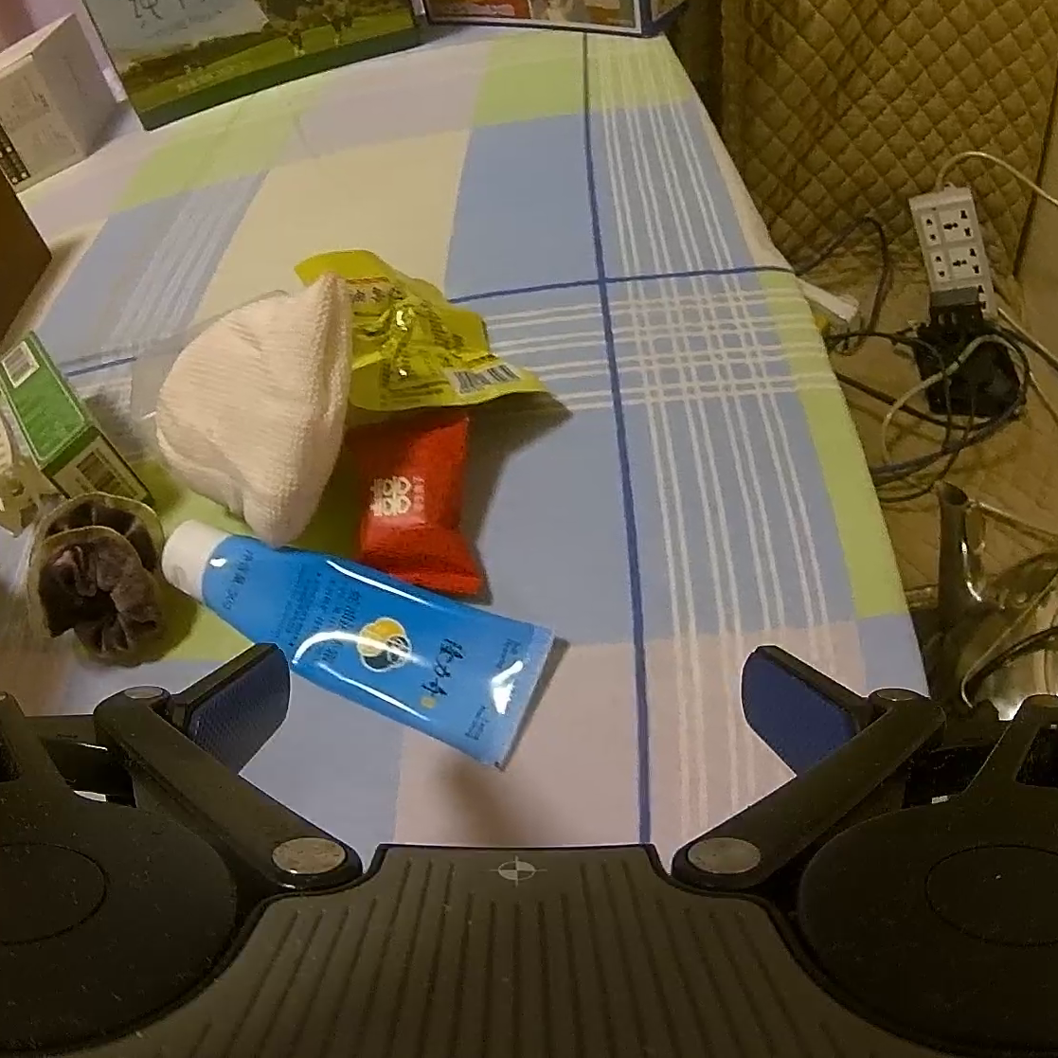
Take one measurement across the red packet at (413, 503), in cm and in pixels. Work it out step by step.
Physical size ≈ 6.0 cm
Edge pixels: (405, 418), (421, 586)
Size in the image = sqrt((421 - 405)^2 + (586 - 418)^2) = 169 px
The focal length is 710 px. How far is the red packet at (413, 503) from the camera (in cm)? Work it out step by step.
Distance = focal length * physical size / size in the image = 710 * 6.0 / 169 = 25.2 cm
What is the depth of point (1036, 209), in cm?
63.3
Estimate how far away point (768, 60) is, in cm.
55.0
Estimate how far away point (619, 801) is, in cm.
19.1
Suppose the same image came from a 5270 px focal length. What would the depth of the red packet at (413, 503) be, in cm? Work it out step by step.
Distance = focal length * physical size / size in the image = 5270 * 6.0 / 169 = 187.1 cm
